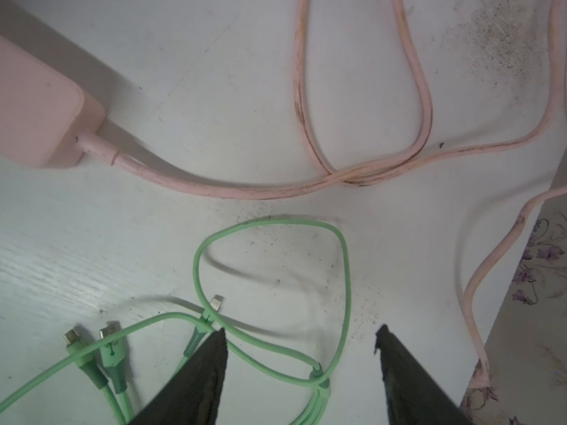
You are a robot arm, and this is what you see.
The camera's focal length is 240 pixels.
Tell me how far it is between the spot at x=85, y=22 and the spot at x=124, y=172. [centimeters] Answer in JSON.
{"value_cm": 8.0}
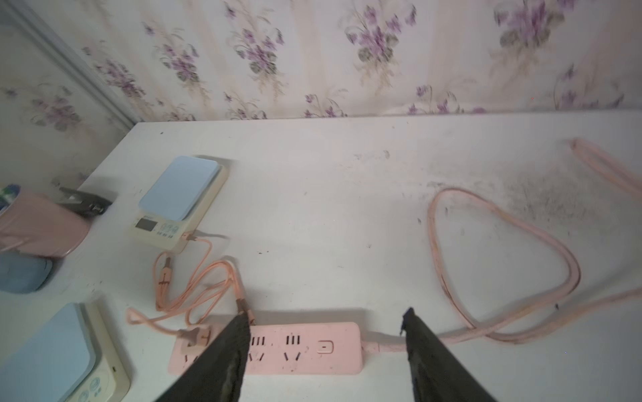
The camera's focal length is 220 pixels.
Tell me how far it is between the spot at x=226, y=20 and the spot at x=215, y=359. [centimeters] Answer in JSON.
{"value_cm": 52.8}
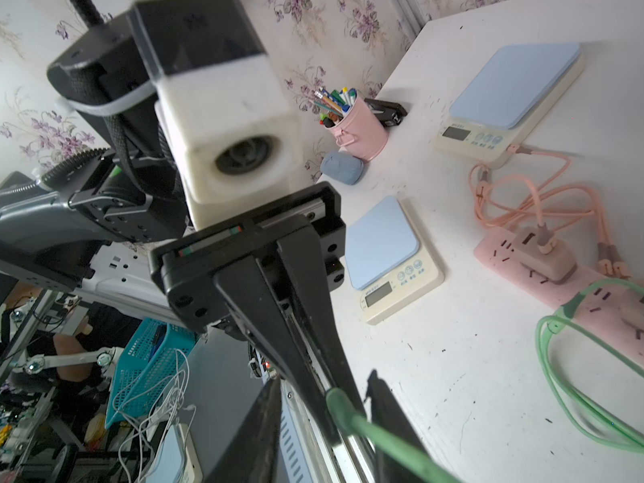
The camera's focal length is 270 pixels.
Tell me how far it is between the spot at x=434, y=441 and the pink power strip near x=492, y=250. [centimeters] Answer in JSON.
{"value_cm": 21.2}
